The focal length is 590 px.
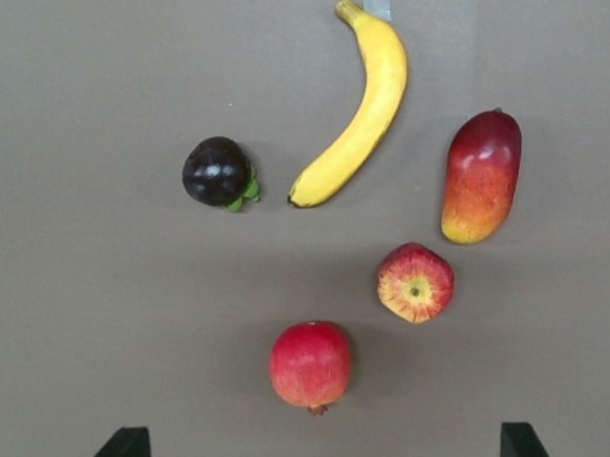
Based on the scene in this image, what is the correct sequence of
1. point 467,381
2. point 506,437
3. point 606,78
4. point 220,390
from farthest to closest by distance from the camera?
point 220,390
point 467,381
point 606,78
point 506,437

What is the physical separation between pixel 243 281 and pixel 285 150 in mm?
137

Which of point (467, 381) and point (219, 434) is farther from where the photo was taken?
point (219, 434)

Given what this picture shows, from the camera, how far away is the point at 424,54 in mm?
531

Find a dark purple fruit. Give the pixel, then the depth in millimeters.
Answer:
(217, 171), 529 millimeters

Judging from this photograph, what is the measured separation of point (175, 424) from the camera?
636mm

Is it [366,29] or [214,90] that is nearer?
[366,29]

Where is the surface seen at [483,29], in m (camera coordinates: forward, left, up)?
(0.519, -0.162, 0.181)

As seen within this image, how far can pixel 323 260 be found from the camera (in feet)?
1.907

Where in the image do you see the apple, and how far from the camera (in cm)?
[416, 281], 51.3 cm

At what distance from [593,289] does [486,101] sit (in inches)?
8.25

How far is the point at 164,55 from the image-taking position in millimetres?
566

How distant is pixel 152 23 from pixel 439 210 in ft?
1.051

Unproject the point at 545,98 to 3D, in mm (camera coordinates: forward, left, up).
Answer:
(522, -221, 120)

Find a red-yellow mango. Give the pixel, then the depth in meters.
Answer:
[483,176], 0.490 meters

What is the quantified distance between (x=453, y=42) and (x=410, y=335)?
28.4 centimetres

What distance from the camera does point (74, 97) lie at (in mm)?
586

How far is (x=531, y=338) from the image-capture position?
56.5 cm

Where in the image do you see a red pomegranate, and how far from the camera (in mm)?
(312, 366), 538 mm

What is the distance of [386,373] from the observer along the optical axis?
594mm

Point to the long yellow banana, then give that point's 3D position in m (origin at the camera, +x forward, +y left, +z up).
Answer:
(364, 112), at (0.516, -0.053, 0.102)

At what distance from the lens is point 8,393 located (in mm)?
656
